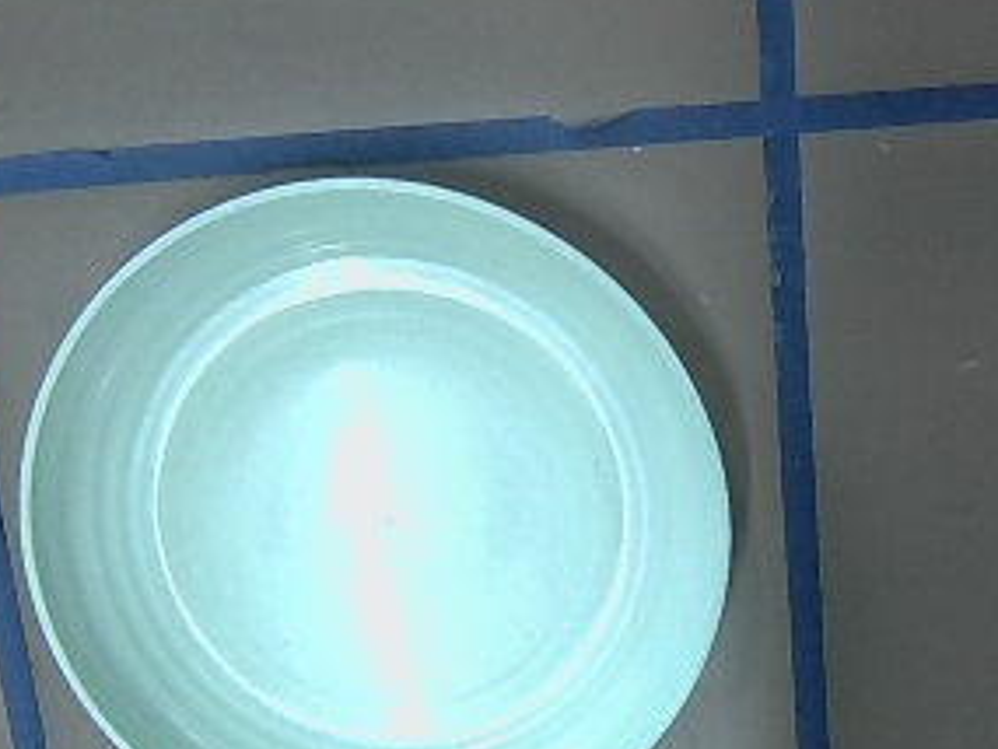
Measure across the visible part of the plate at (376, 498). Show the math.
Real size ~ 19.6 cm
Edge pixels: (22, 521), (726, 521)
Apparent size = 726 - 22 = 704 px
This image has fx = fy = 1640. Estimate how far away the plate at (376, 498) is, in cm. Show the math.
Depth = focal length * real size / apparent size = 1640 * 19.6 / 704 = 45.7 cm
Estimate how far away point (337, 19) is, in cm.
44.5
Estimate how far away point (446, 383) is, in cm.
46.5
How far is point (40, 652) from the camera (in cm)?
49.1
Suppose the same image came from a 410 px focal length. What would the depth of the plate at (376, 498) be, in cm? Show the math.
Depth = focal length * real size / apparent size = 410 * 19.6 / 704 = 11.4 cm
